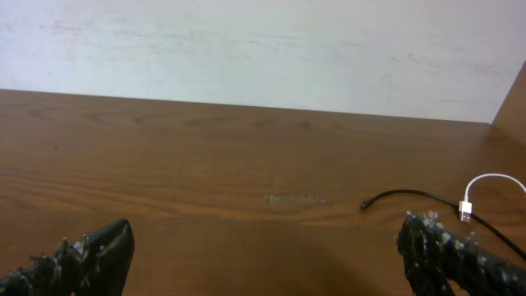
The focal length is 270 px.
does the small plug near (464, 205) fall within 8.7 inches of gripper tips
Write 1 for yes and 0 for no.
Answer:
0
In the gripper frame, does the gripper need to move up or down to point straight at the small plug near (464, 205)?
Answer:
down
